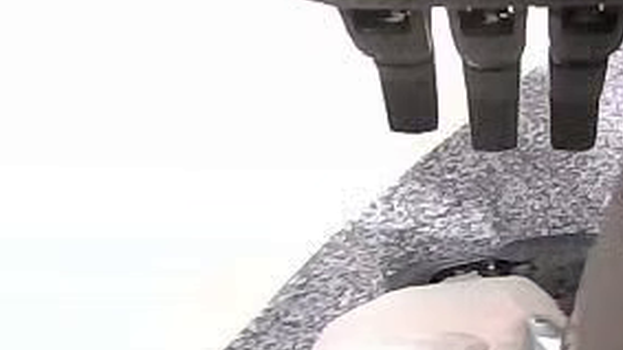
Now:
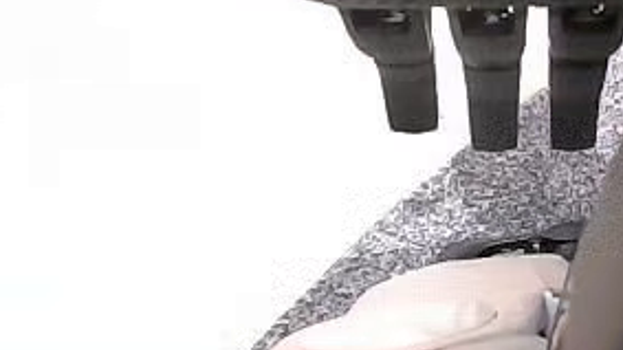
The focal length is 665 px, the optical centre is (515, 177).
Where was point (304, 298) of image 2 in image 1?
[252, 326]
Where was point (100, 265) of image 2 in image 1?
[29, 300]
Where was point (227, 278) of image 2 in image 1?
[168, 309]
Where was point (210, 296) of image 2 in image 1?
[150, 328]
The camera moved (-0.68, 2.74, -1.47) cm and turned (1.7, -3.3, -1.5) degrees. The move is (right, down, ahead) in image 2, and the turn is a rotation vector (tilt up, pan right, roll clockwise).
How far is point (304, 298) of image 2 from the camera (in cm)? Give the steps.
In image 1: (252, 326)
Lens distortion: small
Without the rotation = (252, 326) rotated by (-1.7, 3.3, 1.5) degrees = (290, 337)
Shift in y = 337 - 298 = 39 px
Pixels from centre = 337 - 177 = 160 px
Depth = (focal length * move down - pixels from centre * move ahead) / shift = (665 * 2.74 - 160 * (-1.47)) / 39 = (1822.1 - (-235.2)) / 39 = 2057.3 / 39 = 52.8 cm
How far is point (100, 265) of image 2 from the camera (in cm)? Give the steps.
In image 1: (29, 300)
Lens distortion: small
Without the rotation = (29, 300) rotated by (-1.7, 3.3, 1.5) degrees = (80, 303)
Shift in y = 303 - 265 = 38 px
Pixels from centre = 303 - 177 = 126 px
Depth = (focal length * move down - pixels from centre * move ahead) / shift = (665 * 2.74 - 126 * (-1.47)) / 38 = (1822.1 - (-185.22)) / 38 = 2007.32 / 38 = 52.8 cm
